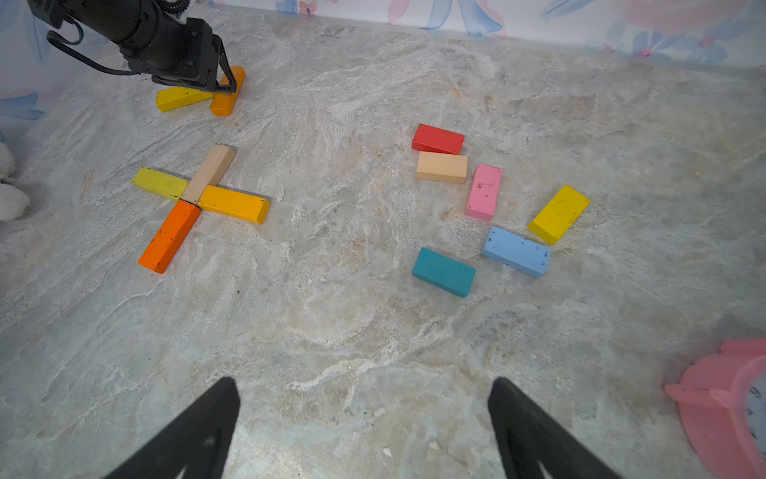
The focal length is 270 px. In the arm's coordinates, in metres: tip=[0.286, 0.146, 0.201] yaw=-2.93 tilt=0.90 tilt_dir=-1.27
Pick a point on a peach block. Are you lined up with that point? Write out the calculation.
Peach block: at (442, 167)
Going straight down, the gripper lands at: (388, 379)
Error right in the image ~ 0.072 m
Error up in the image ~ 0.222 m
Image right, in the arm's axes = (cos(yaw), sin(yaw)) = (cos(-2.93), sin(-2.93)) = (-0.978, -0.210)
Image up, in the arm's axes = (-sin(yaw), cos(yaw)) = (0.210, -0.978)
Move = error right * image right + error up * image up = 0.072 * (-0.978, -0.210) + 0.222 * (0.210, -0.978) = (-0.024, -0.232) m
New position = tip + move = (0.286, 0.146) + (-0.024, -0.232) = (0.262, -0.086) m
Distance to move = sqrt((-0.024)**2 + (-0.232)**2) = 0.233 m
Lined up (within 0.02 m)? 0.233 >= 0.02, so no
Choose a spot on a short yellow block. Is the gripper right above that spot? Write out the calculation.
Short yellow block: at (559, 214)
Going straight down, the gripper lands at: (388, 379)
Error right in the image ~ 0.191 m
Error up in the image ~ 0.154 m
Image right, in the arm's axes = (cos(yaw), sin(yaw)) = (cos(-2.93), sin(-2.93)) = (-0.978, -0.210)
Image up, in the arm's axes = (-sin(yaw), cos(yaw)) = (0.210, -0.978)
Move = error right * image right + error up * image up = 0.191 * (-0.978, -0.210) + 0.154 * (0.210, -0.978) = (-0.154, -0.191) m
New position = tip + move = (0.286, 0.146) + (-0.154, -0.191) = (0.132, -0.045) m
Distance to move = sqrt((-0.154)**2 + (-0.191)**2) = 0.245 m
Lined up (within 0.02 m)? 0.245 >= 0.02, so no
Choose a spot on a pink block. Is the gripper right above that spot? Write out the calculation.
Pink block: at (484, 192)
Going straight down, the gripper lands at: (388, 379)
Error right in the image ~ 0.117 m
Error up in the image ~ 0.186 m
Image right, in the arm's axes = (cos(yaw), sin(yaw)) = (cos(-2.93), sin(-2.93)) = (-0.978, -0.210)
Image up, in the arm's axes = (-sin(yaw), cos(yaw)) = (0.210, -0.978)
Move = error right * image right + error up * image up = 0.117 * (-0.978, -0.210) + 0.186 * (0.210, -0.978) = (-0.075, -0.206) m
New position = tip + move = (0.286, 0.146) + (-0.075, -0.206) = (0.211, -0.060) m
Distance to move = sqrt((-0.075)**2 + (-0.206)**2) = 0.219 m
Lined up (within 0.02 m)? 0.219 >= 0.02, so no
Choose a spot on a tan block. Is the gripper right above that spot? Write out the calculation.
Tan block: at (210, 172)
Going straight down, the gripper lands at: (388, 379)
Error right in the image ~ -0.236 m
Error up in the image ~ 0.234 m
Image right, in the arm's axes = (cos(yaw), sin(yaw)) = (cos(-2.93), sin(-2.93)) = (-0.978, -0.210)
Image up, in the arm's axes = (-sin(yaw), cos(yaw)) = (0.210, -0.978)
Move = error right * image right + error up * image up = -0.236 * (-0.978, -0.210) + 0.234 * (0.210, -0.978) = (0.280, -0.179) m
New position = tip + move = (0.286, 0.146) + (0.280, -0.179) = (0.566, -0.033) m
Distance to move = sqrt(0.280**2 + (-0.179)**2) = 0.332 m
Lined up (within 0.02 m)? 0.332 >= 0.02, so no
